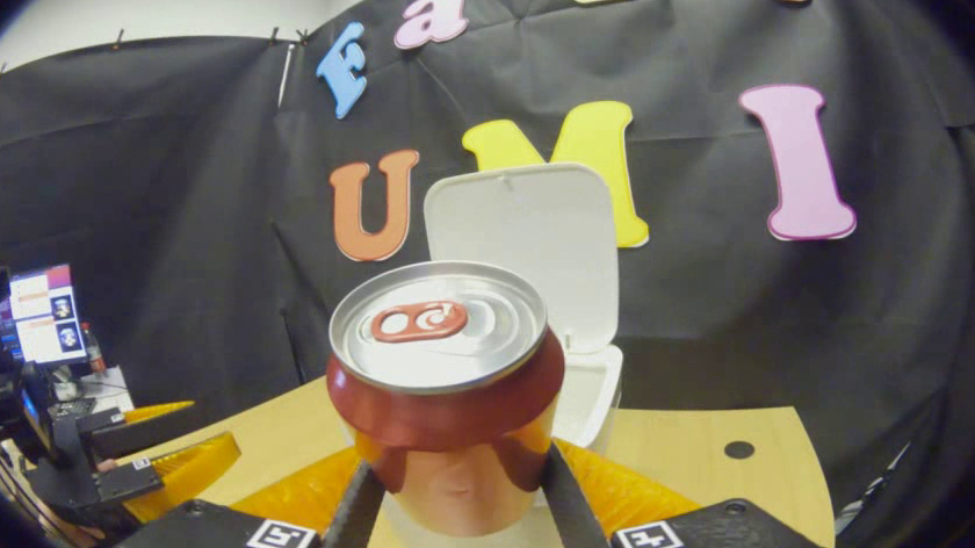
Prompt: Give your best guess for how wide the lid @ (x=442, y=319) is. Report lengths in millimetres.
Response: 52 millimetres

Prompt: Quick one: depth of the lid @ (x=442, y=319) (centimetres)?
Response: 8.8 centimetres

